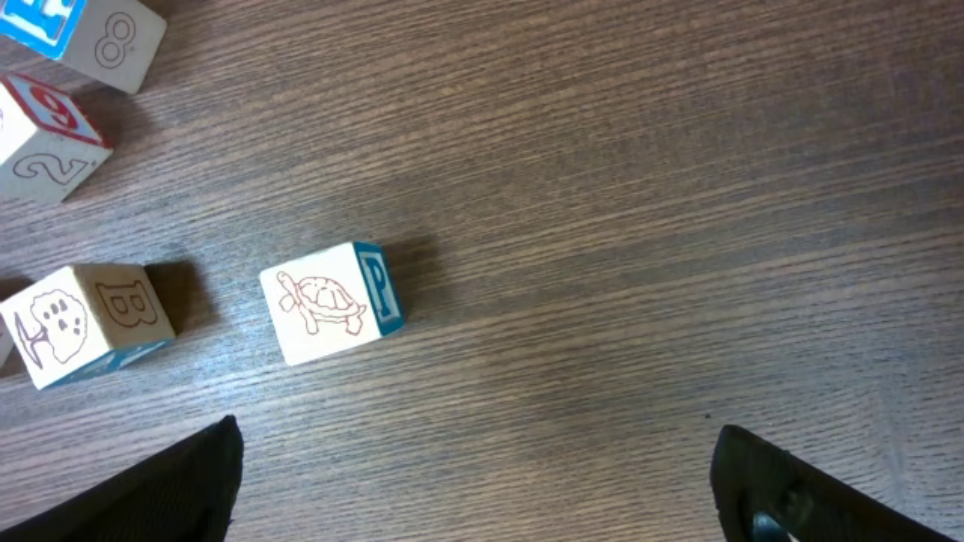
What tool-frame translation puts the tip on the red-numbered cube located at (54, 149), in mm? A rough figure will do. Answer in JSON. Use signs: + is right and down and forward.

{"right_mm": -143, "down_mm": -40, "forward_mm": 92}

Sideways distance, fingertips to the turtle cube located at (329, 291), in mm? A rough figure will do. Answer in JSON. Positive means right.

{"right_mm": -43}

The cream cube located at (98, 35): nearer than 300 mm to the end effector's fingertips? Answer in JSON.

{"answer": true}

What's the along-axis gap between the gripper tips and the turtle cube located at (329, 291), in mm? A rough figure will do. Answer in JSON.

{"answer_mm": 54}

